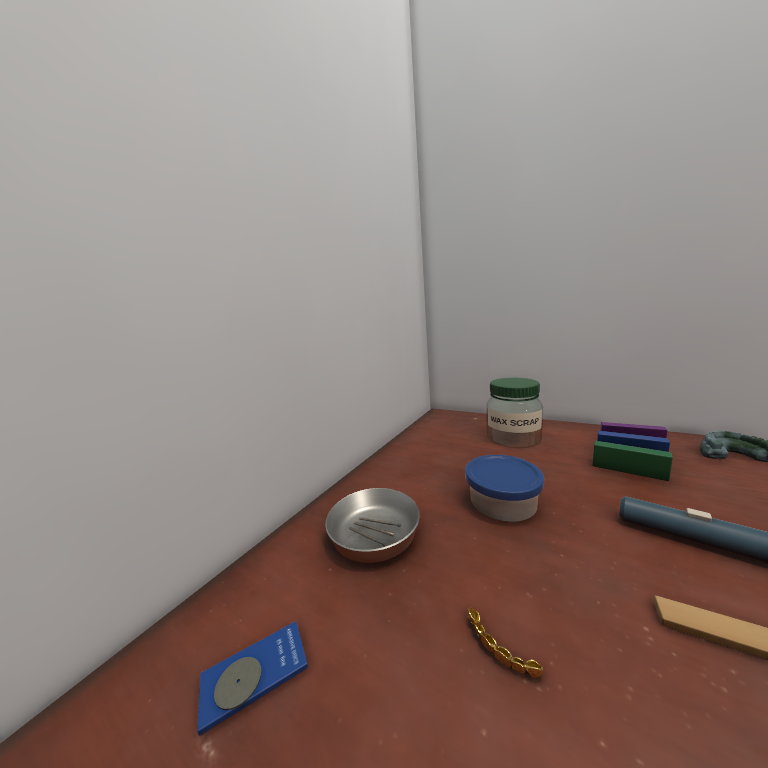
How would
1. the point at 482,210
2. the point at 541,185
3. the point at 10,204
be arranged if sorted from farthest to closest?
1. the point at 482,210
2. the point at 541,185
3. the point at 10,204

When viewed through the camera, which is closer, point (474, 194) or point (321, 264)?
point (321, 264)

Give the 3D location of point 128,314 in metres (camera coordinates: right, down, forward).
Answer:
(-0.174, -0.047, 0.200)

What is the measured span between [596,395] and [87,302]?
0.619 metres

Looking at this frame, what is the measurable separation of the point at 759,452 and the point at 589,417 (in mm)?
180

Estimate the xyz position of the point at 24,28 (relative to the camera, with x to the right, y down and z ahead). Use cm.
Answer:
(-19.2, -19.0, 15.7)

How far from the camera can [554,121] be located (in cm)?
43.3

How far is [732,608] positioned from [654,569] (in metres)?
0.039

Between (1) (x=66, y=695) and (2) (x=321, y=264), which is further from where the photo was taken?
(2) (x=321, y=264)

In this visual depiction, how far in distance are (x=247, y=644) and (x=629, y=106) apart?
71.1 centimetres

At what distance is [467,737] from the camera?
14.5 cm

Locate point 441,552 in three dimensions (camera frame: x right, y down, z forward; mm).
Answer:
(50, 147, 257)

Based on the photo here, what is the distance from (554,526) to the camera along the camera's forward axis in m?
0.276

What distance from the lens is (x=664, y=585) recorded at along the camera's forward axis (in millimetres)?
211

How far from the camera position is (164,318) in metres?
0.218

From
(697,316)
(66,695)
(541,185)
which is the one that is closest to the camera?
(66,695)

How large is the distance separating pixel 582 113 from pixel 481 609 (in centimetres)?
61.7

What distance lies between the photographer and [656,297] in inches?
16.55

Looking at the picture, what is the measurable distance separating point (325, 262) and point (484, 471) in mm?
302

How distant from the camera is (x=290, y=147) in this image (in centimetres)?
30.5

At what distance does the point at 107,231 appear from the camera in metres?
0.189

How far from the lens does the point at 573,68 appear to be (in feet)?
1.345

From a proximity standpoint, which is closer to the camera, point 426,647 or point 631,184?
point 426,647
